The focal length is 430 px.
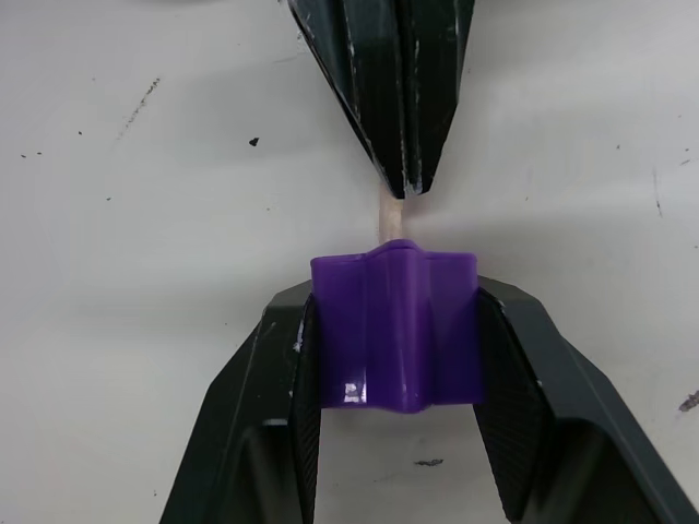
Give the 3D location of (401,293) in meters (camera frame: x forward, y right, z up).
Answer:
(0.076, 0.009, -0.006)

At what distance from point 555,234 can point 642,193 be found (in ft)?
0.079

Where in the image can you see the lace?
(387, 224)

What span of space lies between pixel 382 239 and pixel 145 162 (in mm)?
65

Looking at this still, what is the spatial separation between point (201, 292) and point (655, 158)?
0.378ft

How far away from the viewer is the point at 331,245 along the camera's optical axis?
0.103 meters

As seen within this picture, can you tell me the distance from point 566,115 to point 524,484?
0.280ft

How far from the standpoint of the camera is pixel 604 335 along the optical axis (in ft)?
0.316

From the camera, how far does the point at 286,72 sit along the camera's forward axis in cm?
11.1

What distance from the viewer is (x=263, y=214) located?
10.5cm

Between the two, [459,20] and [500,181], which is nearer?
[459,20]

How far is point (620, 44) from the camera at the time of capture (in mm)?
108

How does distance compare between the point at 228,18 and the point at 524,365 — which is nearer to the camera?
the point at 524,365

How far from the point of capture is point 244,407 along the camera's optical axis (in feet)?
0.197

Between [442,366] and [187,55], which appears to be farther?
[187,55]

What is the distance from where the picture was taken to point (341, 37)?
0.075m

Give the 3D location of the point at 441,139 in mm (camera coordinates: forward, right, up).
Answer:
(82, 18, 23)

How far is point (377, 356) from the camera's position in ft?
0.258
